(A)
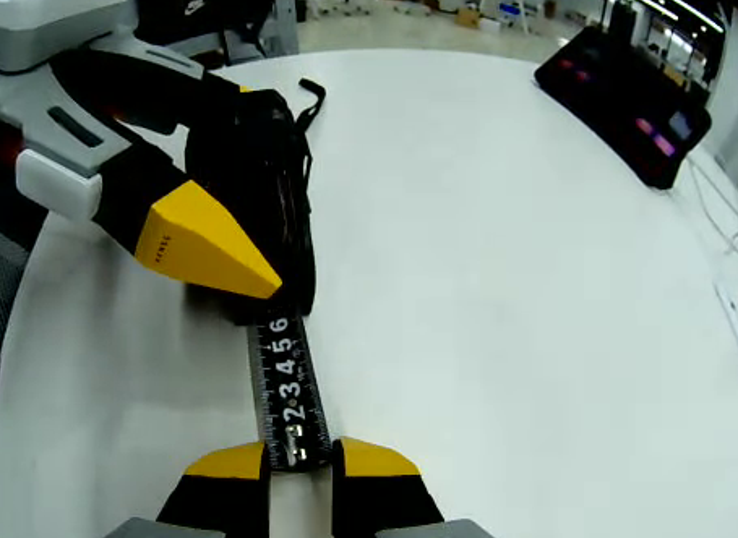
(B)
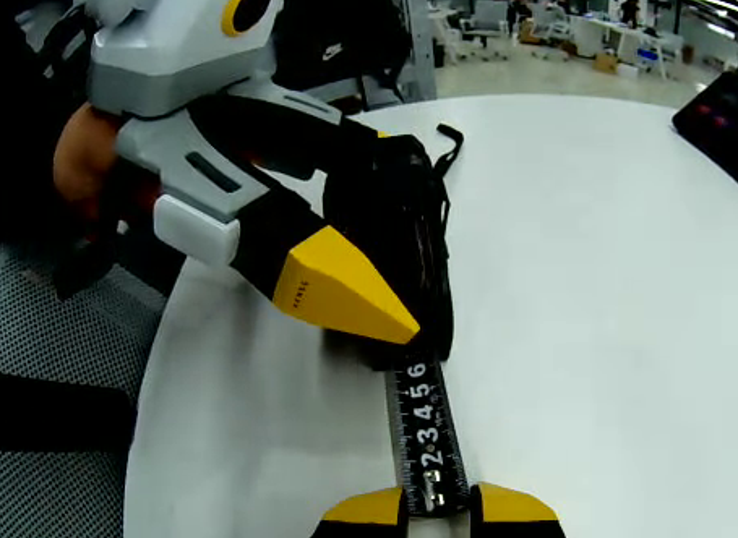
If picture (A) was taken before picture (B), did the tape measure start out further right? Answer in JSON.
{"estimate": "no"}
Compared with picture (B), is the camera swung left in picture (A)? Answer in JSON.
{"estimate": "no"}
